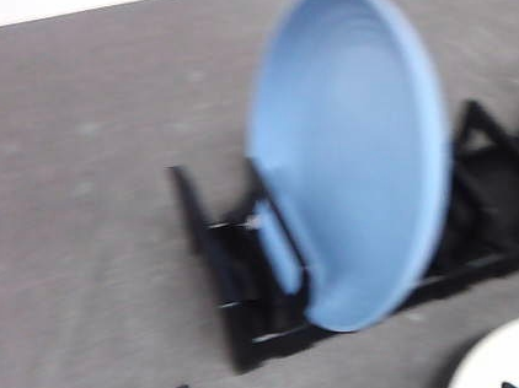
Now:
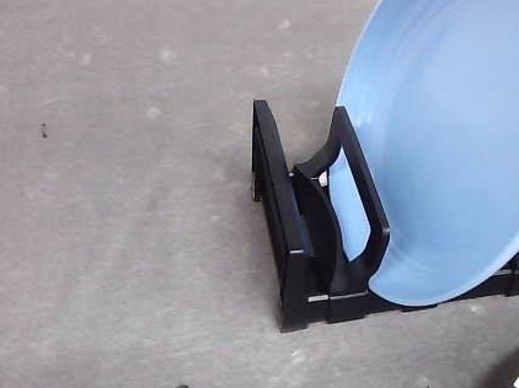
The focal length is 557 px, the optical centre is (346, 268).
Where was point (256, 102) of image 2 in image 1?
[175, 167]
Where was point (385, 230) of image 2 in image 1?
[308, 266]
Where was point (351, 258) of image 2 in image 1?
[287, 294]
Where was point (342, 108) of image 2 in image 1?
[252, 158]
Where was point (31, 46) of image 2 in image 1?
out of view
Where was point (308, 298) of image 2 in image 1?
[255, 340]
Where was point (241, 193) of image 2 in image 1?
[181, 249]
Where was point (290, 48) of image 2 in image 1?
[207, 98]
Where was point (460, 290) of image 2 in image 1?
[382, 312]
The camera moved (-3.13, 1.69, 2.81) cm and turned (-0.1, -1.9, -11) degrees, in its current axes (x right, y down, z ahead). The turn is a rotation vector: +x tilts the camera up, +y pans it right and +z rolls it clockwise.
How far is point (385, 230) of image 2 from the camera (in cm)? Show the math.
Same point in image 1: (308, 266)
Lens distortion: small
With the camera's turn undone = (308, 266) rotated by (0.1, 1.9, 11) degrees = (328, 260)
Parallax in x = 328 - 385 = -57 px
Pixels from centre = 328 - 346 = -18 px
Depth = (focal length * move right - pixels from centre * move ahead) / parallax = (557 * (-3.13) - (-18) * 2.81) / (-57) = (-1743.41 - (-50.58)) / (-57) = -1692.83 / (-57) = 29.7 cm
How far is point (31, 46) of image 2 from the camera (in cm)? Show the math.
Same point in image 1: out of view, so can't triangulate
Estimated depth: about 46.3 cm
